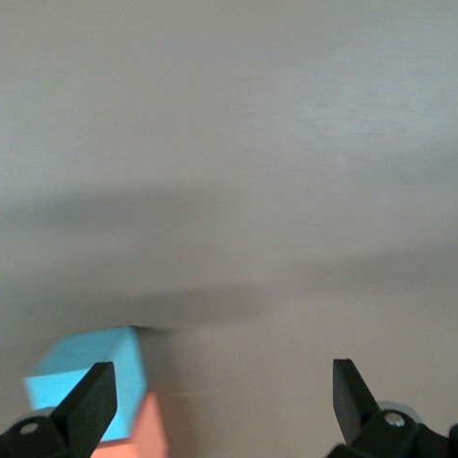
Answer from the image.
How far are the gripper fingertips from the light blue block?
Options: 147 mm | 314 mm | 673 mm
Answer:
147 mm
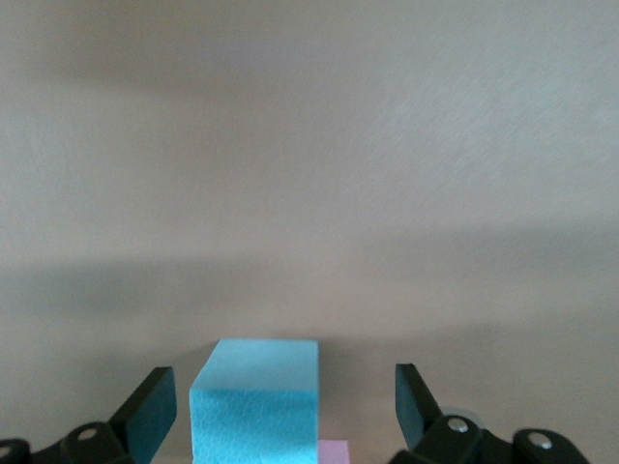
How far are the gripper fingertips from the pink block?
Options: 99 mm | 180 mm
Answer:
99 mm
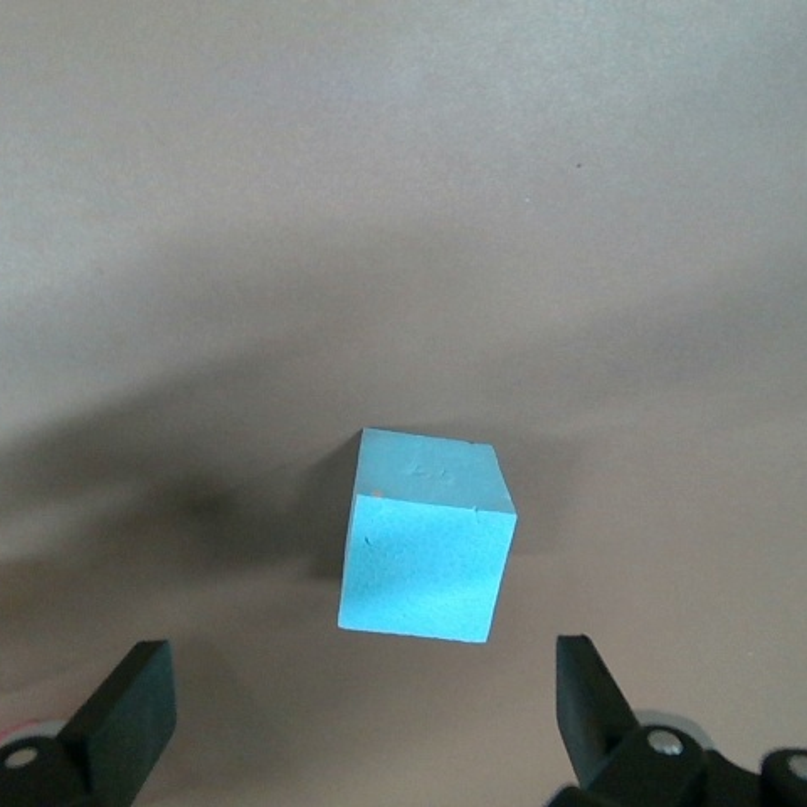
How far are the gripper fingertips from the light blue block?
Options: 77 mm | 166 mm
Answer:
77 mm
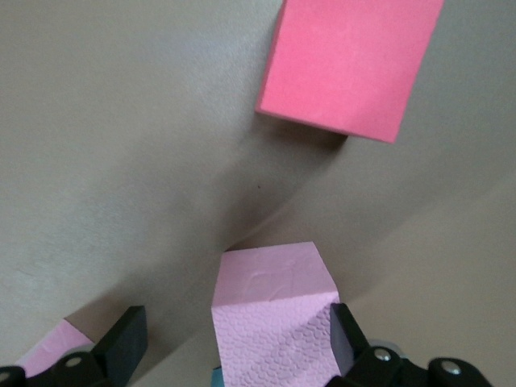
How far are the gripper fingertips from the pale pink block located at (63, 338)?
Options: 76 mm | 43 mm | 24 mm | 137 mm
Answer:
137 mm
